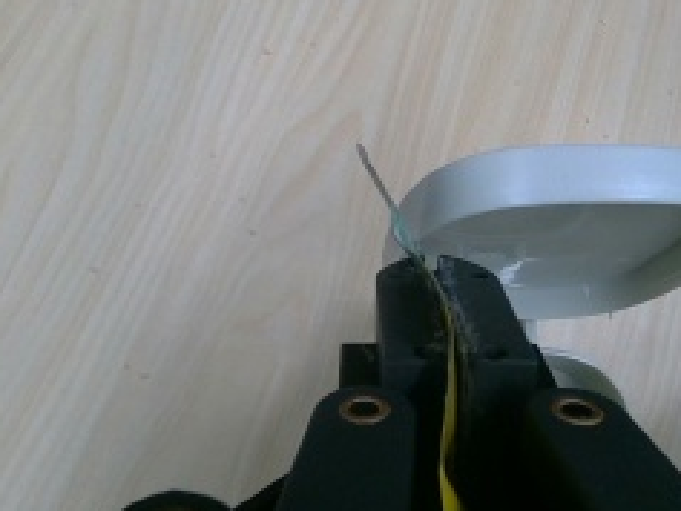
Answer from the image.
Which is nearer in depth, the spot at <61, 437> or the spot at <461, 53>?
Between the spot at <61, 437> and the spot at <461, 53>, the one closer to the camera is the spot at <61, 437>.
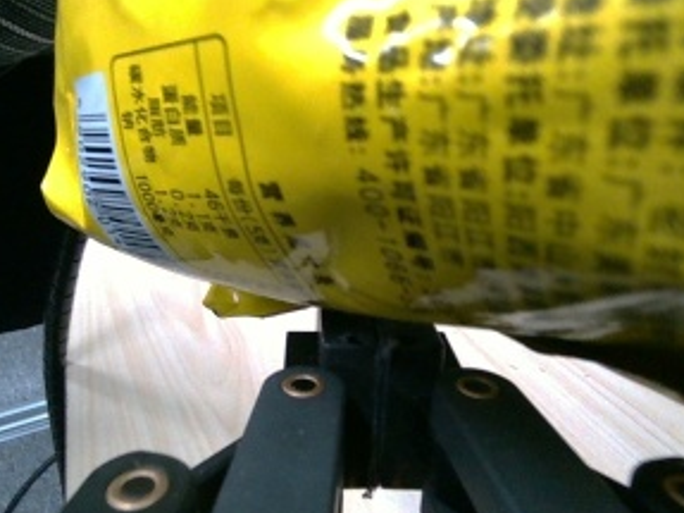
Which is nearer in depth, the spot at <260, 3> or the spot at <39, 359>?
Between the spot at <260, 3> and the spot at <39, 359>, the one closer to the camera is the spot at <260, 3>.
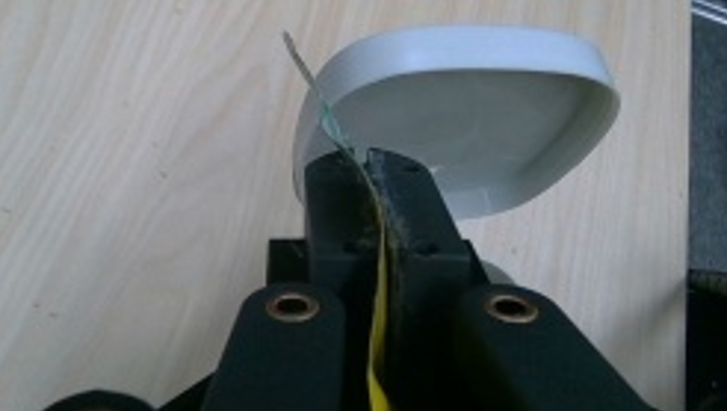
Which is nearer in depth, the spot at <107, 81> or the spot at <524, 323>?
Between the spot at <107, 81> and the spot at <524, 323>, the one closer to the camera is the spot at <524, 323>.
